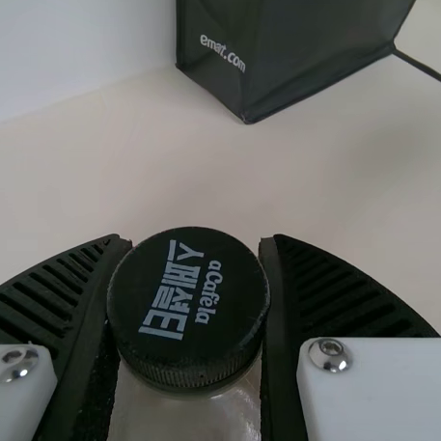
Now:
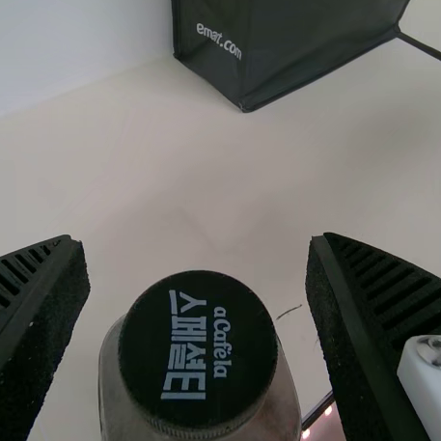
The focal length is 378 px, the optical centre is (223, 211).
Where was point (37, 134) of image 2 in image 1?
[39, 140]
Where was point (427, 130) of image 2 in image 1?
[422, 146]
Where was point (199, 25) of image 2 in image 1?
[203, 37]
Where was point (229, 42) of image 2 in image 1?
[232, 55]
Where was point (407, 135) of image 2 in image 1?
[404, 150]
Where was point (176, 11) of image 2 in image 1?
[180, 21]
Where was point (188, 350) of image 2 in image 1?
moved
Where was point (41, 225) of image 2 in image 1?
[44, 233]
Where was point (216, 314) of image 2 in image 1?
moved
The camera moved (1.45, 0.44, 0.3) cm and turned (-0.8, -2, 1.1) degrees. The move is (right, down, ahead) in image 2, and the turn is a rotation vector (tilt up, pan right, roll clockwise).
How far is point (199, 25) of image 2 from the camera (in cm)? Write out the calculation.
In image 1: (203, 37)
Lens distortion: small
With the camera's turn undone = (203, 37) rotated by (0.8, 2, -1.1) degrees = (213, 31)
Disparity in x = 213 - 199 = 14 px
Pixels from centre = 213 - 223 = -10 px
Depth = (focal length × move right - pixels from centre × move ahead) / disparity = (378 × 1.45 - (-10) × 0.3) / 14 = (548.1 - (-3)) / 14 = 551.1 / 14 = 39.4 cm
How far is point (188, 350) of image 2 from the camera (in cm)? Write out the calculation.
In image 1: it moved, so can't triangulate
Estimated depth ≈ 8.8 cm
